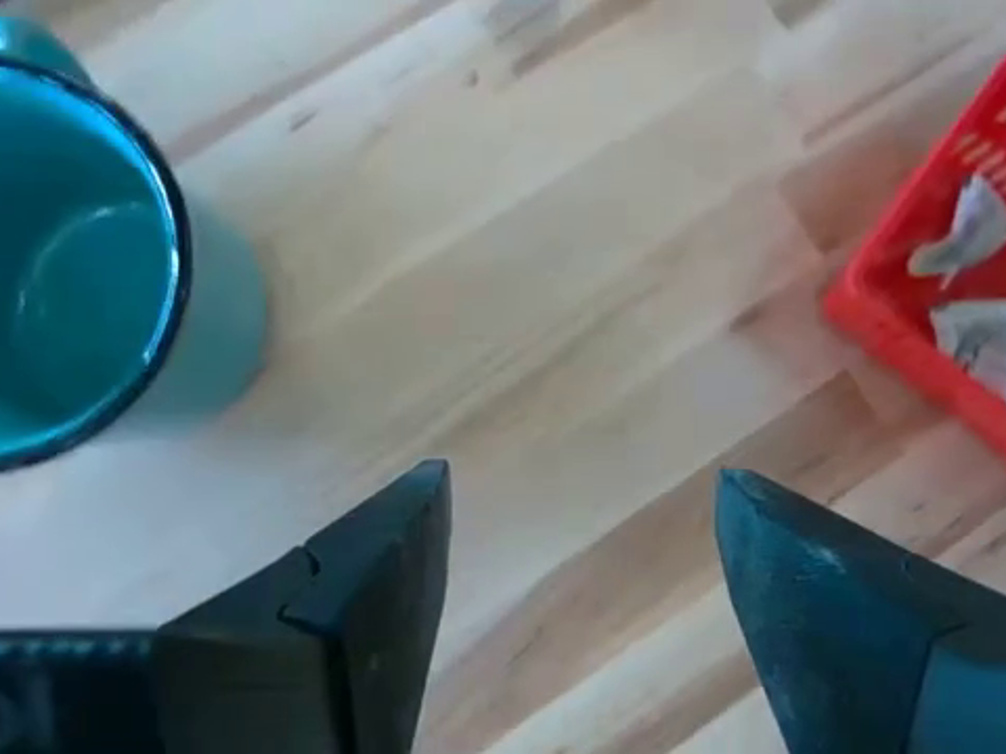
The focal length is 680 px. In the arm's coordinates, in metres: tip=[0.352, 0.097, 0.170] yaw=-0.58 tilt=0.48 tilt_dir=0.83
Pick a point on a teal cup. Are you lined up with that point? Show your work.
Teal cup: at (24, 275)
Spot straight below the gripper: (521, 482)
Gap right in the picture ≈ -0.190 m
Gap up in the picture ≈ 0.077 m
Picture right, in the arm's axes = (cos(yaw), sin(yaw)) = (cos(-0.58), sin(-0.58)) = (0.836, -0.548)
Picture up, in the arm's axes = (-sin(yaw), cos(yaw)) = (0.548, 0.836)
Move = gap right · picture right + gap up · picture up = -0.190 · (0.836, -0.548) + 0.077 · (0.548, 0.836) = (-0.117, 0.168) m
Goal = tip + move = (0.352, 0.097) + (-0.117, 0.168) = (0.235, 0.265) m
Length of the move = √((-0.117)² + 0.168²) = 0.205 m
Lined up (within 0.02 m)? 0.205 ≥ 0.02, so no
